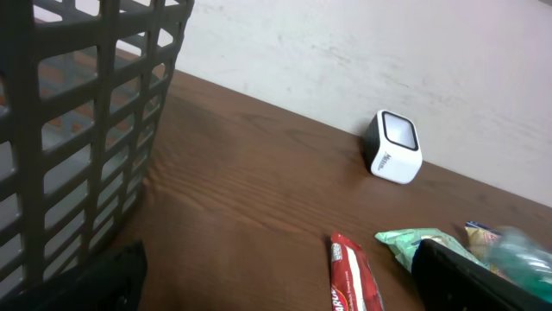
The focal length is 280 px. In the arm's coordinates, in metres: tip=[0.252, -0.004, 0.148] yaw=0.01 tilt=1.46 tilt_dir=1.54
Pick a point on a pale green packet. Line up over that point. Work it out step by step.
Pale green packet: pixel (403, 240)
Where the gripper would land: below the picture
Gap right in the picture ~ 0.224 m
Gap up in the picture ~ 0.183 m
Picture right, in the arm's axes = (cos(yaw), sin(yaw)) = (cos(0.01), sin(0.01)) = (1.000, 0.010)
Picture up, in the arm's axes = (-sin(yaw), cos(yaw)) = (-0.010, 1.000)
Move = gap right * picture right + gap up * picture up = 0.224 * (1.000, 0.010) + 0.183 * (-0.010, 1.000) = (0.222, 0.185) m
Goal = tip + move = (0.252, -0.004) + (0.222, 0.185) = (0.474, 0.181) m
Length of the move = sqrt(0.222**2 + 0.185**2) = 0.289 m
Lined up before moving (within 0.02 m)? 0.289 >= 0.02, so no
